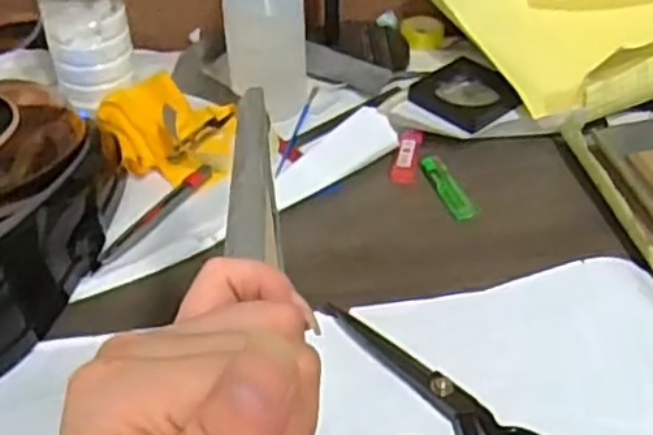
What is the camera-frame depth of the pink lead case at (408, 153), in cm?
78.4
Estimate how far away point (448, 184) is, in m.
0.747
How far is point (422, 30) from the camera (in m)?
0.940
